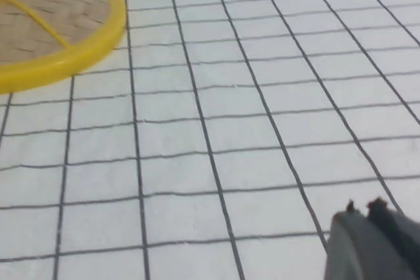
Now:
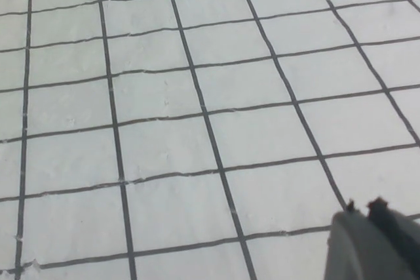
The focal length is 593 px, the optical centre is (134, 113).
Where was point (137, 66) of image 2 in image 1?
[168, 188]
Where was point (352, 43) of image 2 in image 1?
[377, 176]
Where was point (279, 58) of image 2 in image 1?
[305, 187]
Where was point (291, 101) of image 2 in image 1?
[316, 231]
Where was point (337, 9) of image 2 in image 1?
[360, 142]
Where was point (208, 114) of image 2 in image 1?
[235, 240]
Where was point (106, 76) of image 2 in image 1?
[138, 196]
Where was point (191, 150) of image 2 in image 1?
[218, 277]
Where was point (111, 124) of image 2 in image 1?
[141, 246]
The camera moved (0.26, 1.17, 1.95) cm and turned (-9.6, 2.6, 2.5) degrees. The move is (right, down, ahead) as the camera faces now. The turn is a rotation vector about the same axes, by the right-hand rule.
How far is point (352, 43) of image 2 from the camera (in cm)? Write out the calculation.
Same point in image 1: (377, 176)
Lens distortion: small
Without the rotation = (377, 176) rotated by (9.6, -2.6, -2.5) degrees = (346, 66)
Shift in y = 66 - 43 = 23 px
Pixels from centre = 66 - 113 = -47 px
Depth = (focal length · move down - pixels from centre · move ahead) / shift = (593 · 1.17 - (-47) · 1.95) / 23 = (693.81 - (-91.65)) / 23 = 785.46 / 23 = 34.2 cm
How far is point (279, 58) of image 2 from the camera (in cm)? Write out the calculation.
Same point in image 1: (305, 187)
Lens distortion: small
Without the rotation = (305, 187) rotated by (9.6, -2.6, -2.5) degrees = (276, 80)
Shift in y = 80 - 58 = 22 px
Pixels from centre = 80 - 113 = -33 px
Depth = (focal length · move down - pixels from centre · move ahead) / shift = (593 · 1.17 - (-33) · 1.95) / 22 = (693.81 - (-64.35)) / 22 = 758.16 / 22 = 34.5 cm
